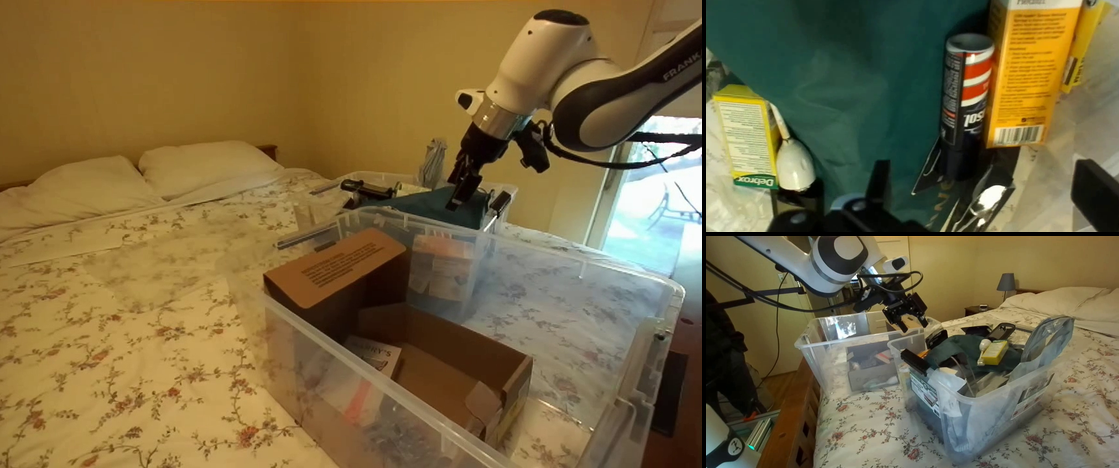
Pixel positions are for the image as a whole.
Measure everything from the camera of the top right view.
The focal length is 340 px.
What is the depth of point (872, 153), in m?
0.258
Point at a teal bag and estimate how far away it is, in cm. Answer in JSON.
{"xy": [843, 75], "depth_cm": 20.9}
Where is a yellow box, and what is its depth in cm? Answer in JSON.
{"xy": [747, 135], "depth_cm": 31.6}
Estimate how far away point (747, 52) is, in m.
0.198
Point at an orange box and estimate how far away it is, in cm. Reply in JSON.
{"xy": [1029, 66], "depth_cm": 24.7}
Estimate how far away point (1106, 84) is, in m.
0.256
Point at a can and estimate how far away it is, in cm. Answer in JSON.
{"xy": [967, 94], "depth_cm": 25.7}
